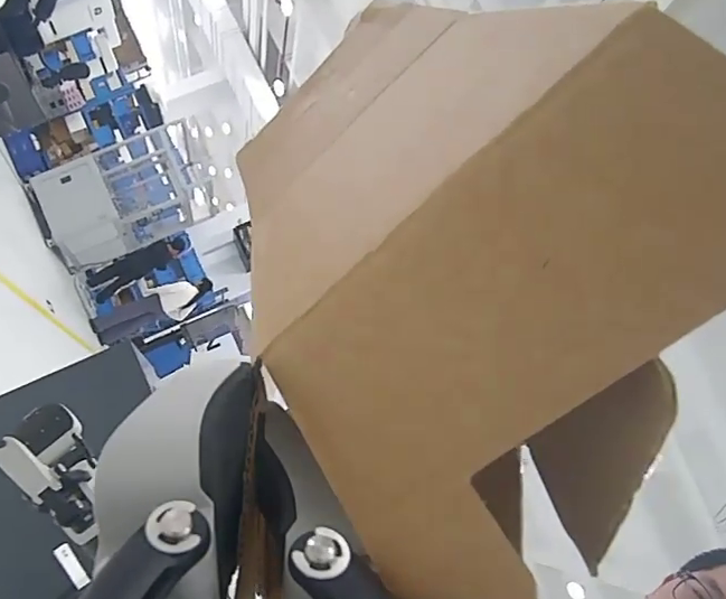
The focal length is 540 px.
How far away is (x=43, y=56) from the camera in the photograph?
4.356 meters

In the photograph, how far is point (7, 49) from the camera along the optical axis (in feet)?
12.002

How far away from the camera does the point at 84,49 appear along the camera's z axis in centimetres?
459.9

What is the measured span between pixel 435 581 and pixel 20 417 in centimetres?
121.5

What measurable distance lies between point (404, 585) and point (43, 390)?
3.952 feet

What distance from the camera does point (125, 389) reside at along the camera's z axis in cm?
110.6

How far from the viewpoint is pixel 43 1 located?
374.7 cm

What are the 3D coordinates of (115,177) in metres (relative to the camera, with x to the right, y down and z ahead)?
(-2.743, -1.409, 5.933)

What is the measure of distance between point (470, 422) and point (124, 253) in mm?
6572

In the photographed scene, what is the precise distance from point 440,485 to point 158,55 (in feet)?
26.186

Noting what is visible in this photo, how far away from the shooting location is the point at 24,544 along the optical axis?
3.063ft

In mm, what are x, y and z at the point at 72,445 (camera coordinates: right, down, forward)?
(-256, 124, 426)

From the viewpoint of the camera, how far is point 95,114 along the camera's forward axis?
6213mm

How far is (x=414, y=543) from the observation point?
94mm

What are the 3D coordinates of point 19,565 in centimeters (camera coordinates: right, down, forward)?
(-70.7, 54.2, 91.8)

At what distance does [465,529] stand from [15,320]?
12.609ft

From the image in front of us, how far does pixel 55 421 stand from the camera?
1.417 feet

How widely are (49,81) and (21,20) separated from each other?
0.691 m
